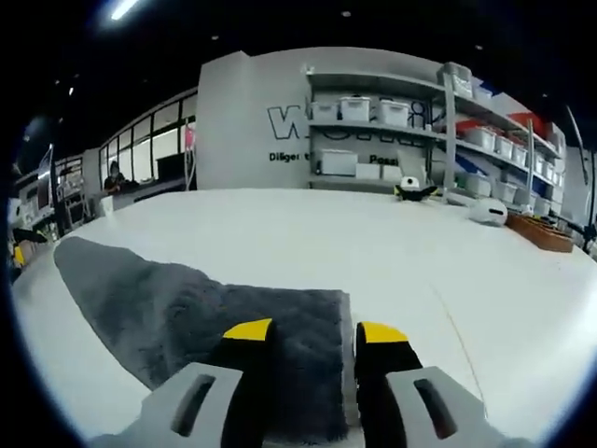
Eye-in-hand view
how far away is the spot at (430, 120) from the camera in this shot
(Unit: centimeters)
I'd estimate 187 cm.
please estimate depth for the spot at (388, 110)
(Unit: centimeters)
Roughly 148 cm from the viewpoint.
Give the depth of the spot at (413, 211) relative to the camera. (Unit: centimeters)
Approximately 54 cm.
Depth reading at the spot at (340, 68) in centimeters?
It's 186 cm away.
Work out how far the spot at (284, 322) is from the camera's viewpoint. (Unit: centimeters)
The spot at (284, 322) sits about 13 cm away.
